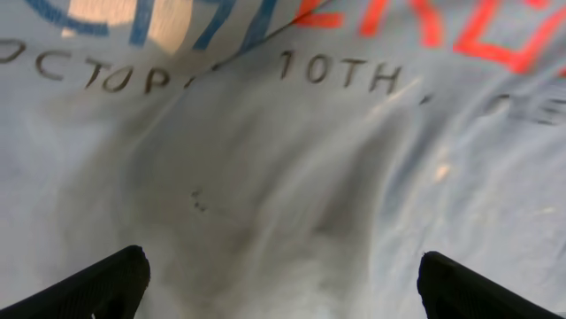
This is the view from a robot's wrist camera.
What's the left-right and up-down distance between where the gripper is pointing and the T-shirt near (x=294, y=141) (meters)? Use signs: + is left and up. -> [-0.006, +0.015]
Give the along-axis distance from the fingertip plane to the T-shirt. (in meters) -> 0.069
